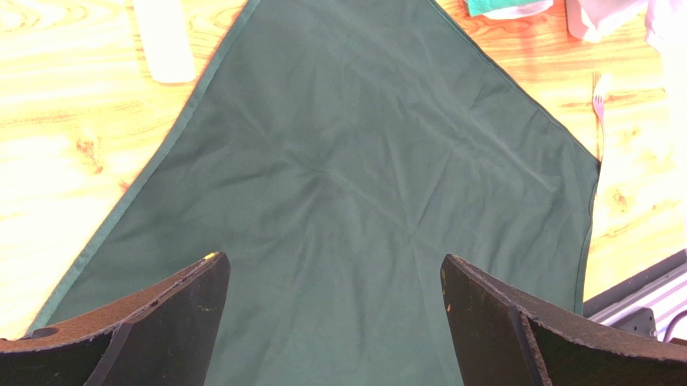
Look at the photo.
What forward distance along the gripper's pointing direction separates the fingertips from the cloth near column 361, row 157? [cm] No need to be exact. Number only.
Answer: 19
left or right to line up w/ the cloth near column 361, row 157?
Answer: right
